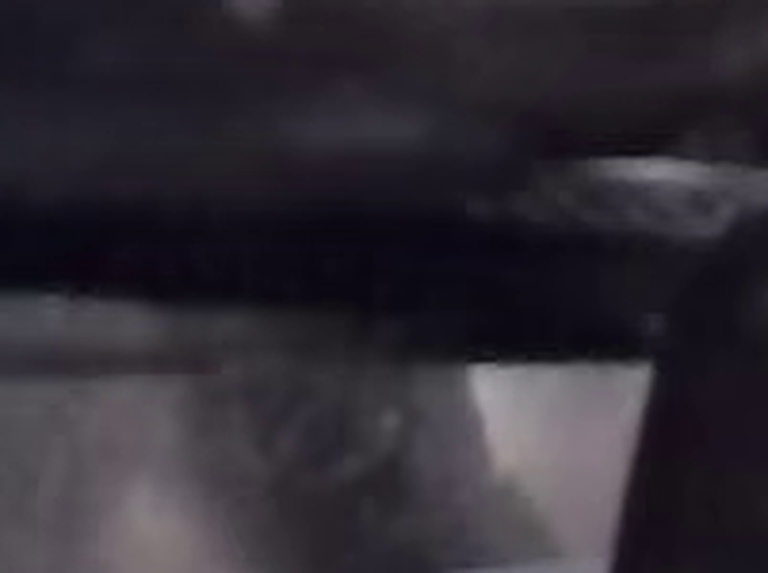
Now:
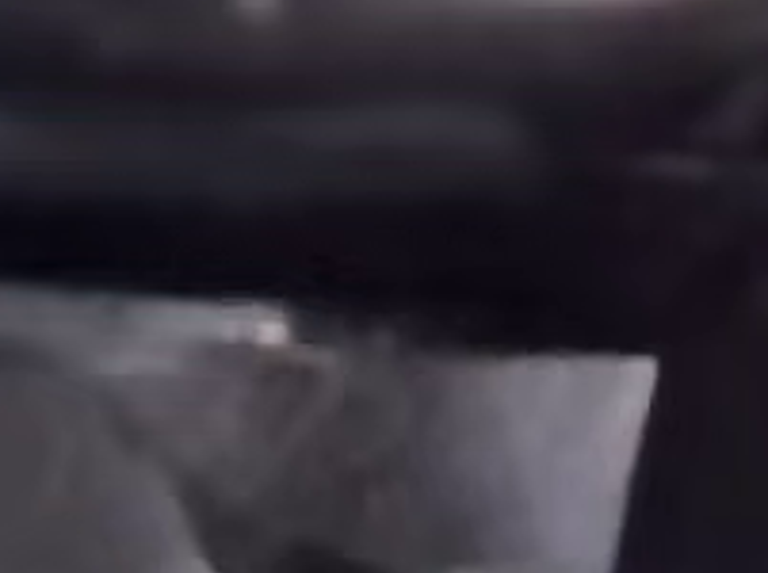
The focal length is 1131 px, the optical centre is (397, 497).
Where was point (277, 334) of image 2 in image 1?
moved
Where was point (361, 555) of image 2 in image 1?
moved
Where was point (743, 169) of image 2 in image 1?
on the gripper
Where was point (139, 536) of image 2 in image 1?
moved
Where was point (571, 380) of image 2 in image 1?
moved
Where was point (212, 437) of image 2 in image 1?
moved
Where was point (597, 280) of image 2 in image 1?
on the gripper
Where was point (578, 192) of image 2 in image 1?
on the gripper
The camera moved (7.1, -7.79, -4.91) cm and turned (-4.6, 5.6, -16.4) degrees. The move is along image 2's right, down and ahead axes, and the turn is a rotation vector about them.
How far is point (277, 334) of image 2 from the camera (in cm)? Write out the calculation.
In image 1: it moved, so can't triangulate
Depth ≈ 7.3 cm
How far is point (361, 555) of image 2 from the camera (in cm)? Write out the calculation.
In image 1: it moved, so can't triangulate
Depth ≈ 8.3 cm
